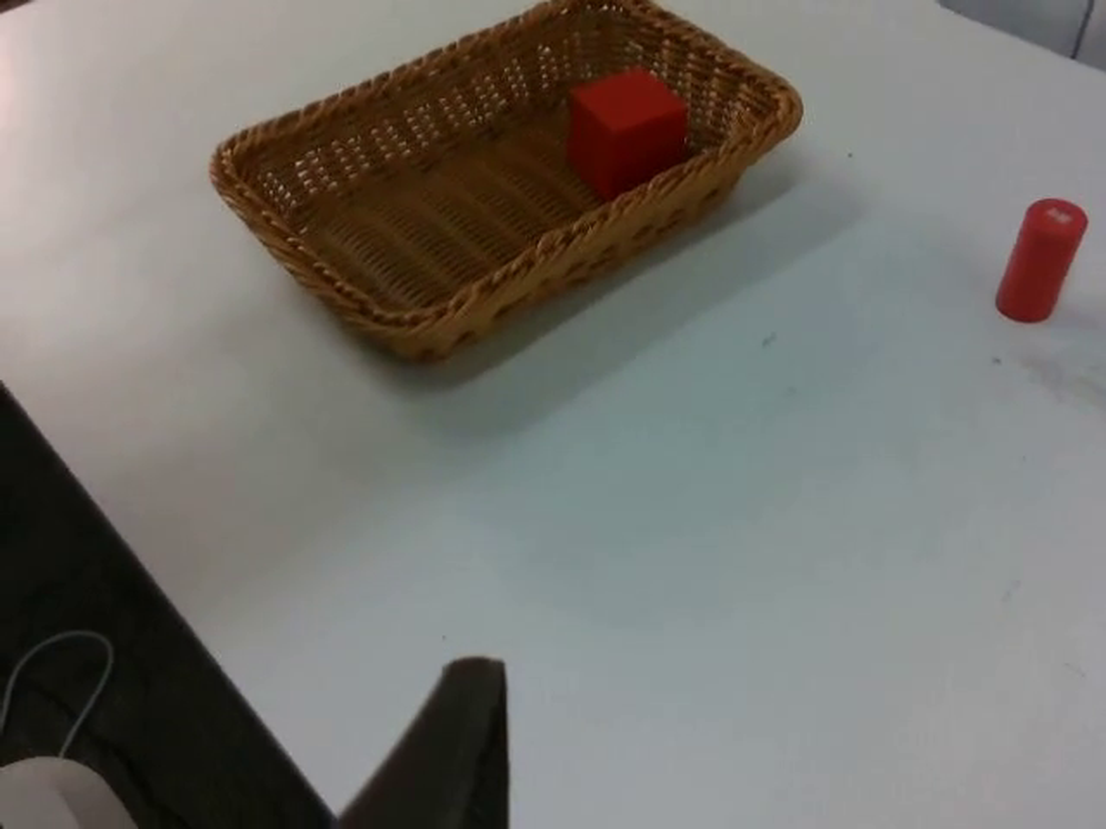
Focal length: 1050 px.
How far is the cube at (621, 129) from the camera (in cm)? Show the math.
Actual size ~ 7.2 cm
Edges: (570, 155), (679, 100)
Size in pixels = sqrt((679 - 570)**2 + (155 - 100)**2) = 122 px
Depth = focal length * actual size / size in pixels = 1050 * 7.2 / 122 = 62.0 cm
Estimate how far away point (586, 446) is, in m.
0.510
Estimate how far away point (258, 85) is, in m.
0.740
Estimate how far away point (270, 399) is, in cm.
53.9
